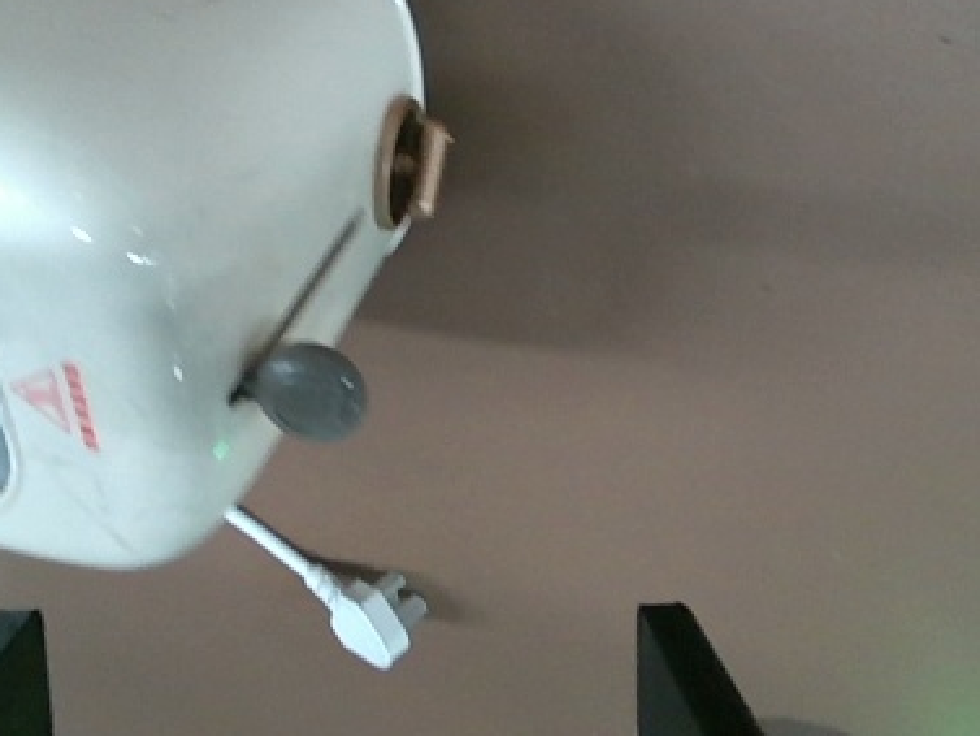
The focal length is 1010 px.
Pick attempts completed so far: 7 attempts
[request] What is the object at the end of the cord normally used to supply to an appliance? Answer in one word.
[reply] Electricity
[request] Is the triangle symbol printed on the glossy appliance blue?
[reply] No, the triangle symbol is red.
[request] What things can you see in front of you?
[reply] A white appliance with a lever and knob, a power plug, a brown surface and your gripper fingers
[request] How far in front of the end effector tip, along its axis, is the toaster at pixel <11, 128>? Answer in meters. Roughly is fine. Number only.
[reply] 0.04
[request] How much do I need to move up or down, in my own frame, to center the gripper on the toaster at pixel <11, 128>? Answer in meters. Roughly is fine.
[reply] up 0.07
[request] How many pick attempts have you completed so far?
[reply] I have completed 7 pick attempts so far.
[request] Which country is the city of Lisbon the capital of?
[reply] Lisbon is the capital of Portugal.
